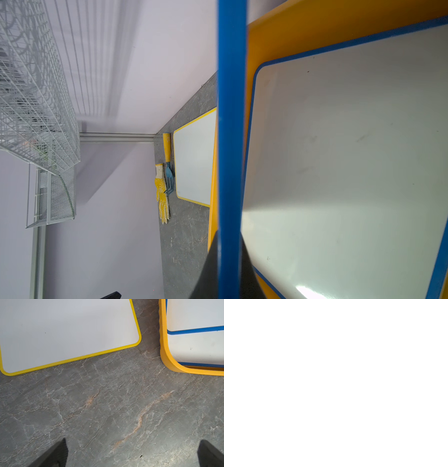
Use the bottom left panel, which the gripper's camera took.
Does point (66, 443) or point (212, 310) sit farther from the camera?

Point (66, 443).

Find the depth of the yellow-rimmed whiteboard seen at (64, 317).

Roughly 12.1 inches.

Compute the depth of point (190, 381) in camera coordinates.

Roughly 11.4 inches.

